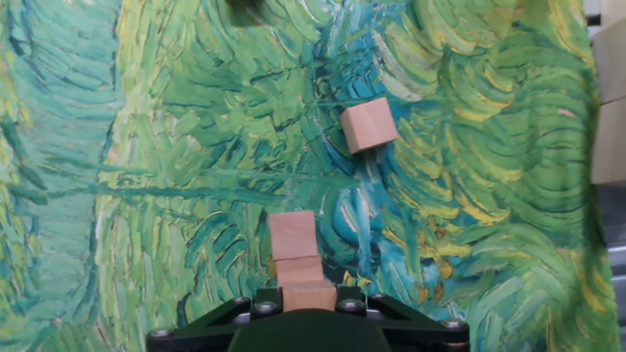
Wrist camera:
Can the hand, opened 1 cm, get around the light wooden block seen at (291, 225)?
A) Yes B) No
B) No
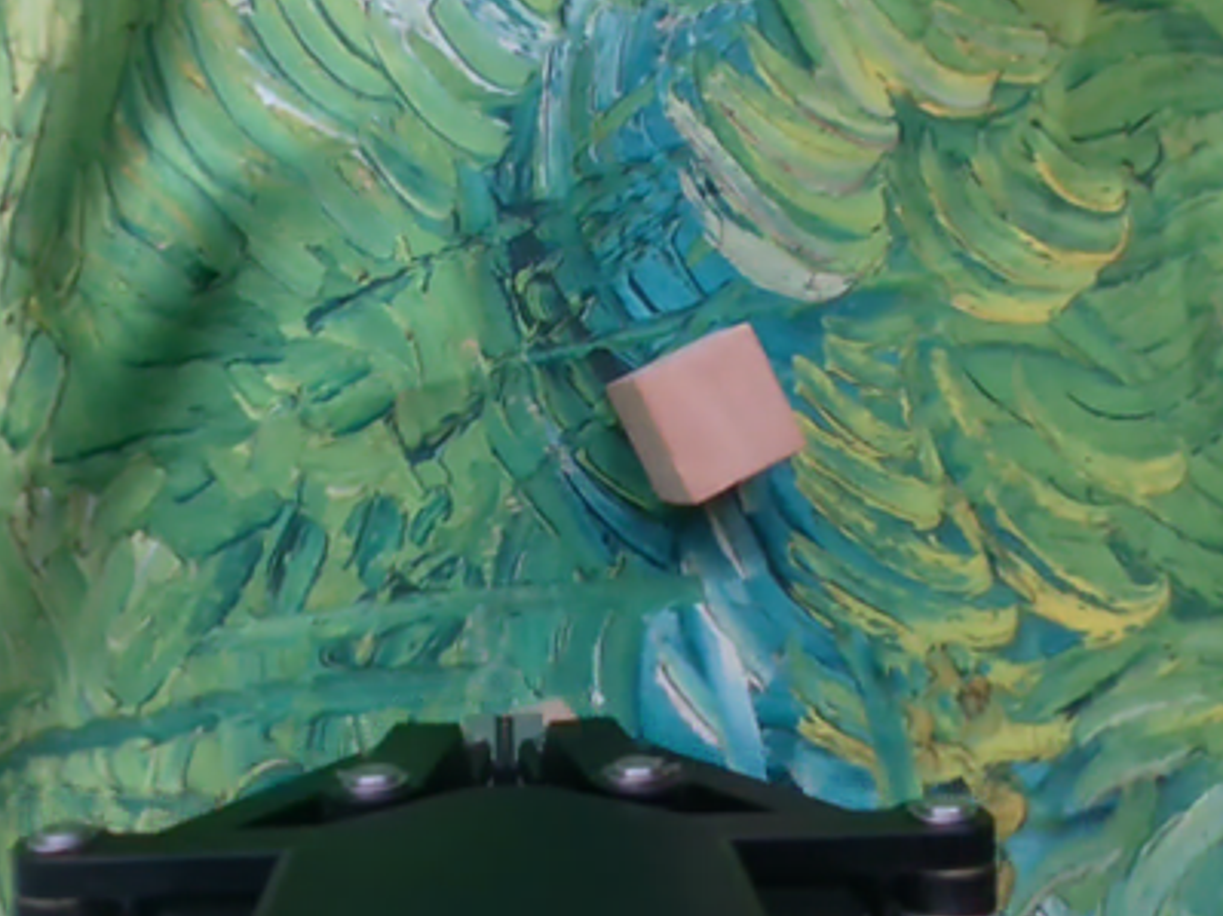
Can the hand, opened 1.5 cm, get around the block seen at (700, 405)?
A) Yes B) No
B) No
